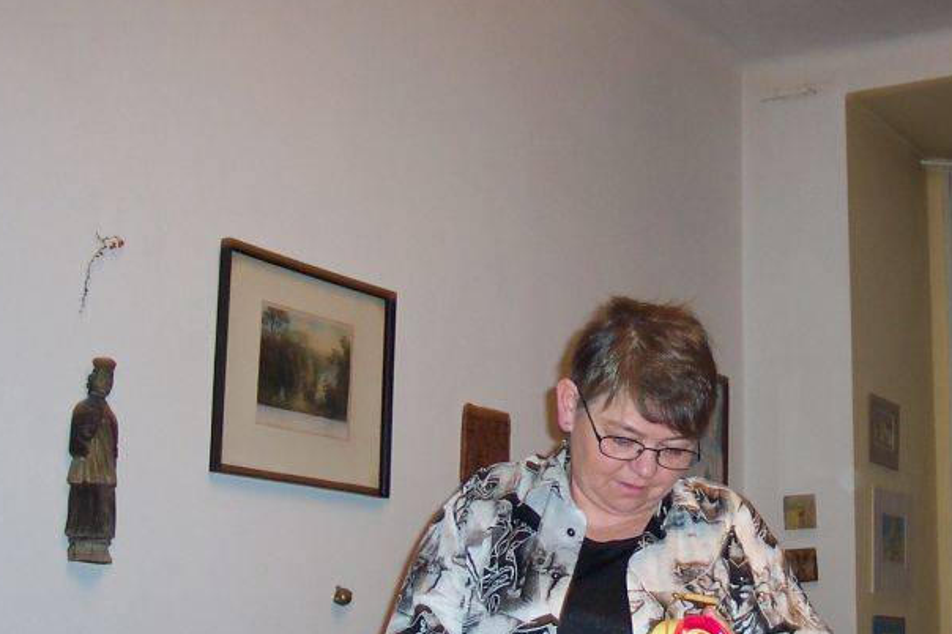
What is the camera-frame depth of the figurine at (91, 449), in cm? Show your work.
Edges: (96, 357), (89, 564)
Real span parallel to the image plane ≈ 34.8 cm
Span in the image = √((96 - 89)² + (564 - 357)²) = 207 px
Focal length ≈ 1600 px
Depth = focal length · real span / span in the image = 1600 · 34.8 / 207 = 269.0 cm
